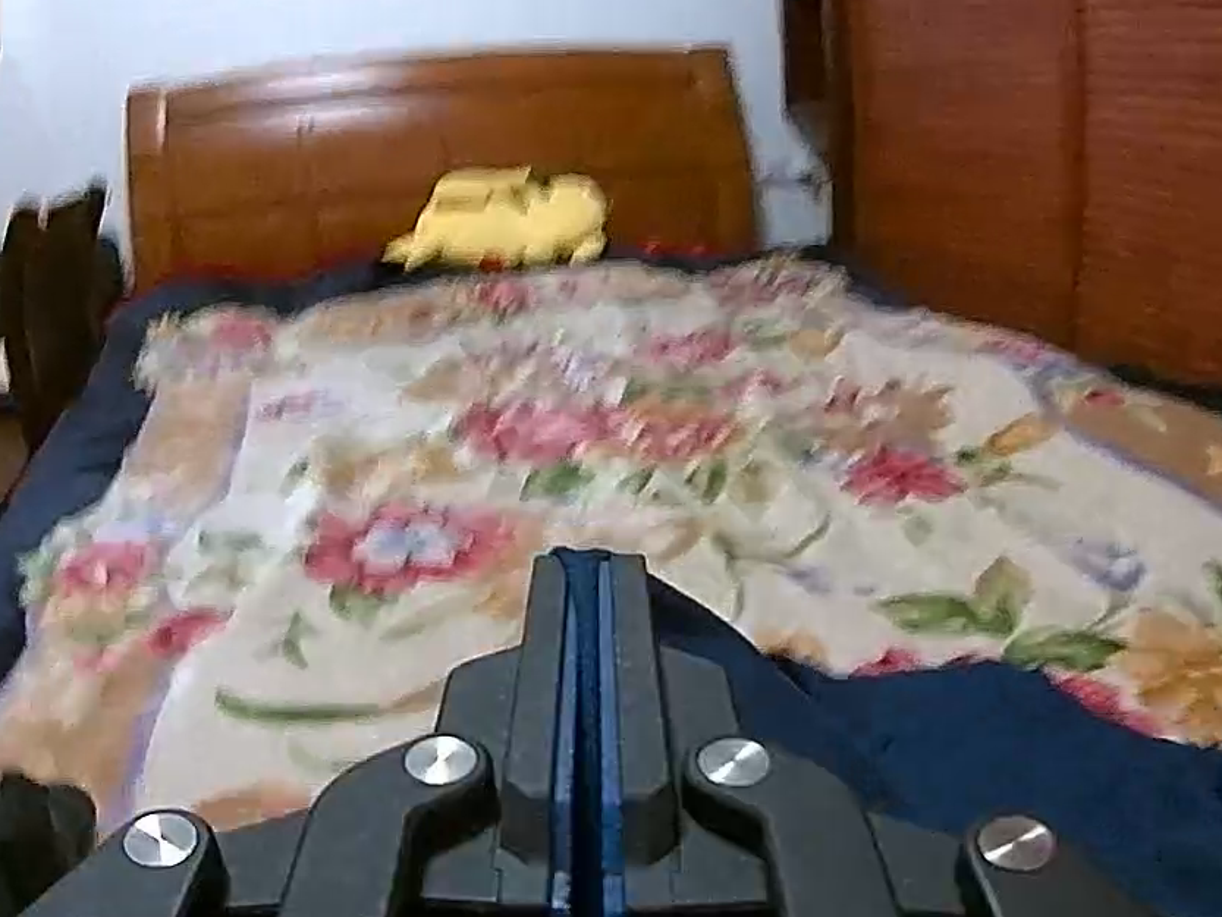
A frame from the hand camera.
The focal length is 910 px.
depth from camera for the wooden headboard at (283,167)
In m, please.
1.81 m
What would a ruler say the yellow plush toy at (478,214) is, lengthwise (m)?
0.38 m
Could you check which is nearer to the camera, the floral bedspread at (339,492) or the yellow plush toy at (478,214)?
The floral bedspread
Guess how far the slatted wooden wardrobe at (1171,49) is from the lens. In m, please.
0.96 m
